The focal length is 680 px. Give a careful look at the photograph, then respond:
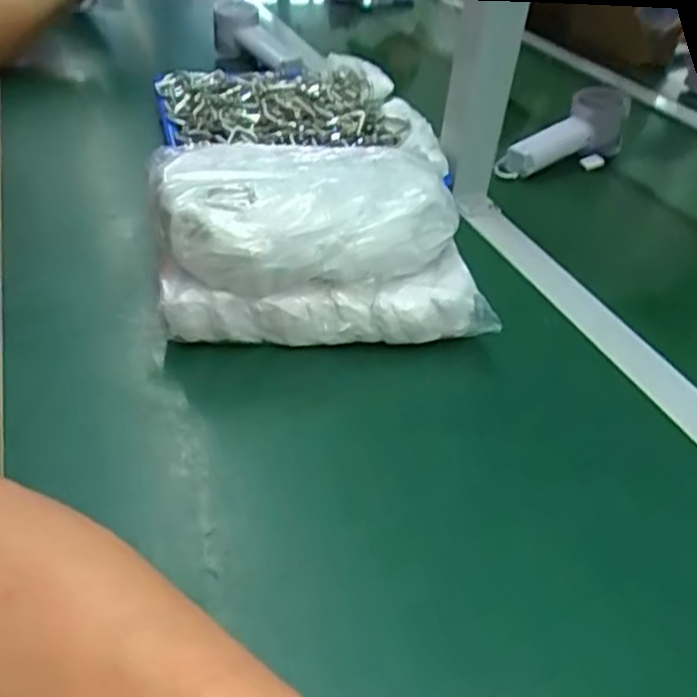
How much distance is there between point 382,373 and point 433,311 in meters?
0.054

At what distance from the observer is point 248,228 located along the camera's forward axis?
422 millimetres

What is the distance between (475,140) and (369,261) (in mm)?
221

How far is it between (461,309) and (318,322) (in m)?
0.099

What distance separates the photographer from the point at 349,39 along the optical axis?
1.992 metres

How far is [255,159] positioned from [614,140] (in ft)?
1.497

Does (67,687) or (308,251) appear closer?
(67,687)

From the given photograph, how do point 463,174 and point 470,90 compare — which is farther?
point 463,174

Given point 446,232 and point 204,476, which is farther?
point 446,232

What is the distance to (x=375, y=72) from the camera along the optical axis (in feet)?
2.351

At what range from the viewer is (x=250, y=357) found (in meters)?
0.460

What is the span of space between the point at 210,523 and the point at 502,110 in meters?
0.432

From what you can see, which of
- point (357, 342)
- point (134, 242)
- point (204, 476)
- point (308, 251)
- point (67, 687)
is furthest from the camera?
point (134, 242)

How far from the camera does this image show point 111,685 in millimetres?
216

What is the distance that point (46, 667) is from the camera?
23.0cm

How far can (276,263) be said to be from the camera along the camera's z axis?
16.71 inches

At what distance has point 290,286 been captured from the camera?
1.449ft

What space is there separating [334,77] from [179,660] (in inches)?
24.74

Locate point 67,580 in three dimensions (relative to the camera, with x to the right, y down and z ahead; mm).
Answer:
(-100, 82, 242)

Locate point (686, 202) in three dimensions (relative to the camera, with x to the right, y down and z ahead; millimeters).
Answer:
(525, -227, 1064)

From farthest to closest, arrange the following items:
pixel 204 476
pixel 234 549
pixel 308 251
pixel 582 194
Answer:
pixel 582 194, pixel 308 251, pixel 204 476, pixel 234 549

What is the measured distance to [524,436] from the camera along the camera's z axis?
1.419 feet

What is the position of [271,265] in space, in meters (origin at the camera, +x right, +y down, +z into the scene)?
(-0.048, -0.052, 0.426)
